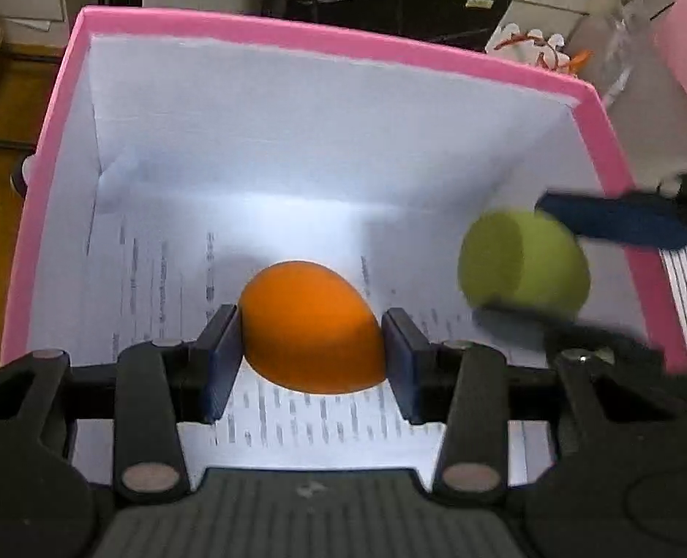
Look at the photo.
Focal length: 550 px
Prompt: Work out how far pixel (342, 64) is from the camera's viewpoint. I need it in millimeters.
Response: approximately 182 mm

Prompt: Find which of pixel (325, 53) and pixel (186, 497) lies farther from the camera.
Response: pixel (325, 53)

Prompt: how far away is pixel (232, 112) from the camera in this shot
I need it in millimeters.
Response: approximately 200 mm

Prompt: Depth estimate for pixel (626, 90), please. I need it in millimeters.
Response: approximately 1045 mm

